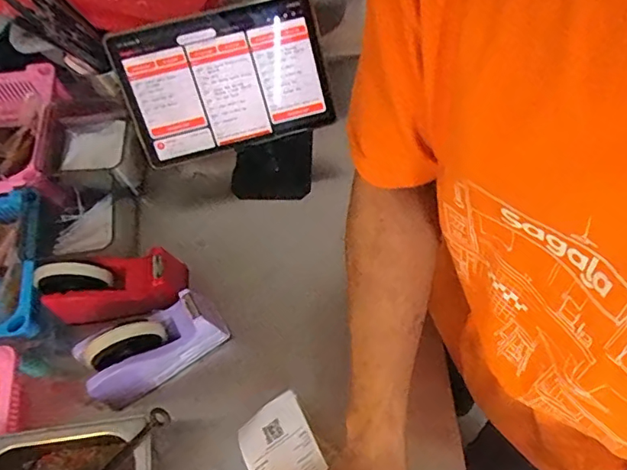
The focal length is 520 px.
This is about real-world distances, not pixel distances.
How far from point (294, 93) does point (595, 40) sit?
50.7cm

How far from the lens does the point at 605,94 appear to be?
206 millimetres

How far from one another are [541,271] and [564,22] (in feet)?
0.54

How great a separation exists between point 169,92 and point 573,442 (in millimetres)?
604

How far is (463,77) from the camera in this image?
274 millimetres

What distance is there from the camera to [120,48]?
634 millimetres

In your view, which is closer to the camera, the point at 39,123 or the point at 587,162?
the point at 587,162

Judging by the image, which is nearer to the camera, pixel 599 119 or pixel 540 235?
pixel 599 119

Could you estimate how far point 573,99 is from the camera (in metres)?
0.22

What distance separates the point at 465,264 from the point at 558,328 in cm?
10.4

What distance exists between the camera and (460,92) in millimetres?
284

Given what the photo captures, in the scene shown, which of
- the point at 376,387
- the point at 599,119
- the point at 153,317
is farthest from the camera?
the point at 153,317

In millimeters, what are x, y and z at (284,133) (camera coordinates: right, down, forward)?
(-36, -135, 703)

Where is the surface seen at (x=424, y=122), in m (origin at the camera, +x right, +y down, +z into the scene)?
(0.074, -0.074, 0.340)

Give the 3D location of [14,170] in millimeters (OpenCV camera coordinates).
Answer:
(-377, -81, 696)

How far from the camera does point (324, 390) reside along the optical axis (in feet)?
2.29

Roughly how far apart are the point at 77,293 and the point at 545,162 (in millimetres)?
553

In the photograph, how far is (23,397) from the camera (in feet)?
2.01

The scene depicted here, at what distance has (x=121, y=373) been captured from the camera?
0.58 metres

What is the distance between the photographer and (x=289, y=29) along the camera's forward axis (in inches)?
25.49

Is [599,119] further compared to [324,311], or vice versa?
[324,311]

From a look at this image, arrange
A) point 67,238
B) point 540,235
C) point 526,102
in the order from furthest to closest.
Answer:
point 67,238 > point 540,235 > point 526,102

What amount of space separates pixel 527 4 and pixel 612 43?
0.140 feet
